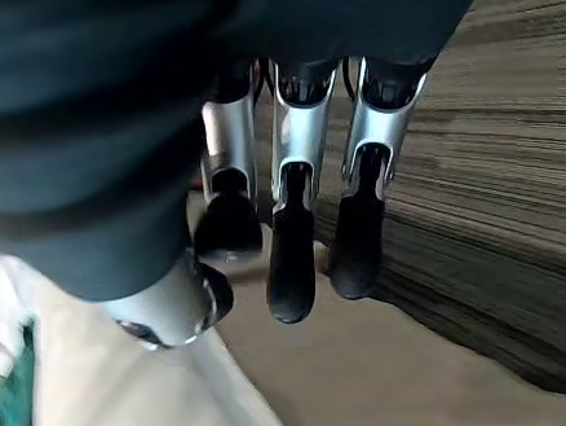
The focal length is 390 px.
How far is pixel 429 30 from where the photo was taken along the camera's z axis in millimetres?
75

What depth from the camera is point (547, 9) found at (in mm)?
578

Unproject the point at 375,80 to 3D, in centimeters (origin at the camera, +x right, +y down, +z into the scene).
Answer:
(2.5, -3.6, 11.5)

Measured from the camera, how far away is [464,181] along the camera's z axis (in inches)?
26.40

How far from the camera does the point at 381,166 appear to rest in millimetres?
139

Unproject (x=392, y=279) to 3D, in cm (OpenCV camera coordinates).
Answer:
(21.6, 13.2, 78.0)

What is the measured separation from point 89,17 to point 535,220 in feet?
2.17

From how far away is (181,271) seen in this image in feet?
0.29

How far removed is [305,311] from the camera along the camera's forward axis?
138 millimetres

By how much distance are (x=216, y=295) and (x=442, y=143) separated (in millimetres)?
678

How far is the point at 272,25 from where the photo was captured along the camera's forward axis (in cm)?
6.5

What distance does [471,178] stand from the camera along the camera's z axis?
0.66m

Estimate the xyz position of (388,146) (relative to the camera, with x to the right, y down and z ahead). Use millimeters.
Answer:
(35, -21, 136)

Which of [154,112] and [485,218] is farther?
[485,218]

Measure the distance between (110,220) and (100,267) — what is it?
1.3cm

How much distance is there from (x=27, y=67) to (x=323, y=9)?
0.142ft

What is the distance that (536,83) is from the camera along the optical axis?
23.14 inches

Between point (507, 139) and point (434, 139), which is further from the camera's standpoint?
point (434, 139)

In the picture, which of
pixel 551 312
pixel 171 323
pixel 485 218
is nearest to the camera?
pixel 171 323

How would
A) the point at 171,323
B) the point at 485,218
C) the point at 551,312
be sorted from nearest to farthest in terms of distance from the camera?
the point at 171,323 → the point at 551,312 → the point at 485,218

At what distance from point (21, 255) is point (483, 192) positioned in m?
0.68

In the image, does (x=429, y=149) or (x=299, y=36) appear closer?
(x=299, y=36)

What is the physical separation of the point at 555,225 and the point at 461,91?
0.26 m
